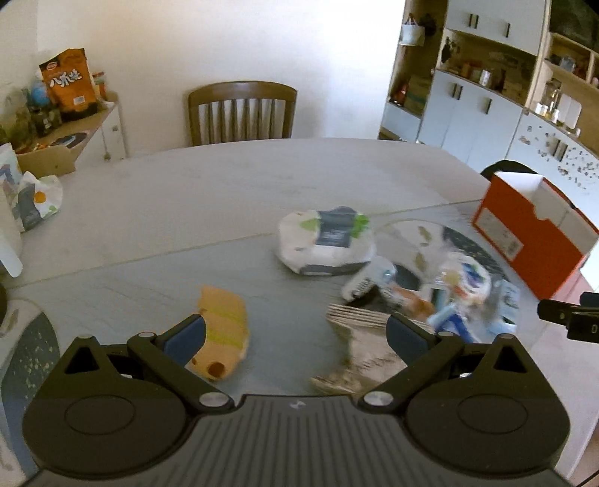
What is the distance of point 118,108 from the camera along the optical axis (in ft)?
2.825

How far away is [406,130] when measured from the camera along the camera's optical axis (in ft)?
8.848

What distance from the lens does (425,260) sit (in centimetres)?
36.2

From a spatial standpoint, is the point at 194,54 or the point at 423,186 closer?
the point at 423,186

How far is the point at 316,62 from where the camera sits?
105.4 cm

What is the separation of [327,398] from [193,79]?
1205mm

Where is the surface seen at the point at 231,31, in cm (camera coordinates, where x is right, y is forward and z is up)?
(-25.8, 83.6, 86.0)

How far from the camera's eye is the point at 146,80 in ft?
2.755

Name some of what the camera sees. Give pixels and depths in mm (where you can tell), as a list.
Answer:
- worktop [232,179]: 457 mm
- crinkled foil bag [360,352]
- yellow soft toy [223,332]

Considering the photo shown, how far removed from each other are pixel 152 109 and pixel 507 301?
4.149 ft

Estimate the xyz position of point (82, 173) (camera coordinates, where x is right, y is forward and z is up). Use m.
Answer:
(-0.453, 0.445, 0.159)

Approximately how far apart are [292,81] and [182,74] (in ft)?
1.585

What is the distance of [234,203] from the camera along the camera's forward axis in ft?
1.340

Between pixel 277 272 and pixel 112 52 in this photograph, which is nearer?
pixel 277 272

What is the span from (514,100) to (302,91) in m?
1.858

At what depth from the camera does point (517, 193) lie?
0.322 m

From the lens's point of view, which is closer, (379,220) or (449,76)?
(379,220)

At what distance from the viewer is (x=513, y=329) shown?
0.258 metres
